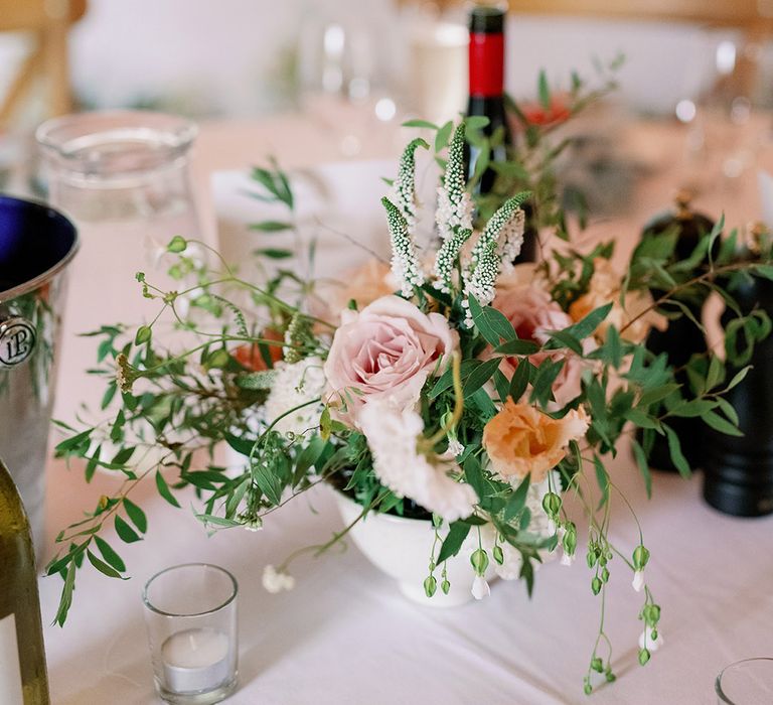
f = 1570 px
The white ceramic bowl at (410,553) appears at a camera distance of 96.2 centimeters.
